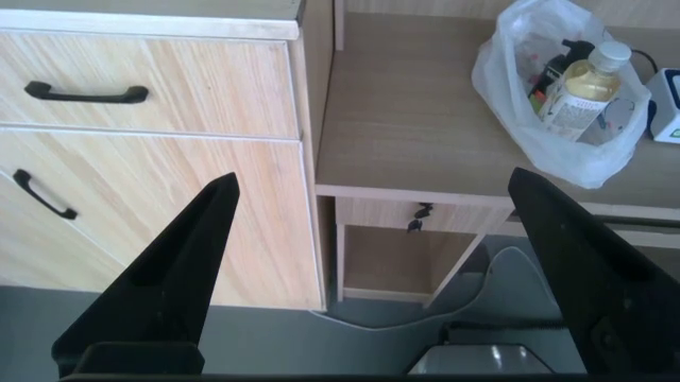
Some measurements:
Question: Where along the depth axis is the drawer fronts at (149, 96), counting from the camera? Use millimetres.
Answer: The depth is 378 mm.

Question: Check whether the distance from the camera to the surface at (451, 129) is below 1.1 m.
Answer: yes

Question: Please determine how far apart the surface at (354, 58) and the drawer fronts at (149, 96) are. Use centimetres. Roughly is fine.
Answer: It comes to 42 cm.

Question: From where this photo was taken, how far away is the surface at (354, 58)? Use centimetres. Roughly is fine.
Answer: Around 68 cm.

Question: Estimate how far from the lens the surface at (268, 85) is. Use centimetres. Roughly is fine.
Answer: It's about 35 cm away.

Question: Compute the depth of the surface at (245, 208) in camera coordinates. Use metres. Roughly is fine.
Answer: 0.56 m, roughly.

